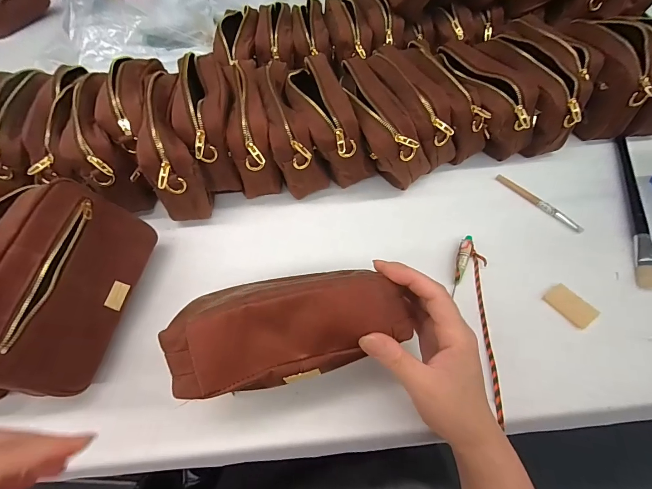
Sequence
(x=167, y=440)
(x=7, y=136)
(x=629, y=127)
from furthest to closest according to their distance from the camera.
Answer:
(x=629, y=127), (x=7, y=136), (x=167, y=440)

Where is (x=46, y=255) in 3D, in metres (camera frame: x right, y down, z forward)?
(-0.236, 0.010, 0.281)

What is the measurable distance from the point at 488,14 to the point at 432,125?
36.2 centimetres

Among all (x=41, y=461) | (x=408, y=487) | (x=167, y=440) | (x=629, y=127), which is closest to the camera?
(x=41, y=461)

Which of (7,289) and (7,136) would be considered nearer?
(7,289)

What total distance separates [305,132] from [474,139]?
25.3 centimetres

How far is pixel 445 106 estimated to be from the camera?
0.417 meters

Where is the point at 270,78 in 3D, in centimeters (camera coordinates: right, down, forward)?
(-7.5, -22.2, 44.2)

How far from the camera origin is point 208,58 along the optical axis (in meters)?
0.462

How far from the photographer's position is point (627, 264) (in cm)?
38.7

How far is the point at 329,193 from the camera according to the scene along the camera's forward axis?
49.0 cm

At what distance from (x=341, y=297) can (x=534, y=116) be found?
428mm

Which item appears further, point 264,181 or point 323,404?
point 264,181

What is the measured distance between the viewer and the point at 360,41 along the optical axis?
1.852 feet

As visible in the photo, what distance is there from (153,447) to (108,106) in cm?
37.1

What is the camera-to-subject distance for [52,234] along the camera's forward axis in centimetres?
29.1

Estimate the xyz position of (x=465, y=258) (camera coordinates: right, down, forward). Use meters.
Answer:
(0.166, 0.017, 0.389)

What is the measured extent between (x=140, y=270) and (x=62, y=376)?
0.120 meters

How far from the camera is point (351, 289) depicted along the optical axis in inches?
9.68

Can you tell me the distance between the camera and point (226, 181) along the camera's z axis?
1.428ft

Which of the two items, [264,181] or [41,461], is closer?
[41,461]

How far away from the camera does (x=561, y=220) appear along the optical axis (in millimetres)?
436

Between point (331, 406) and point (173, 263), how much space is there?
25.2cm
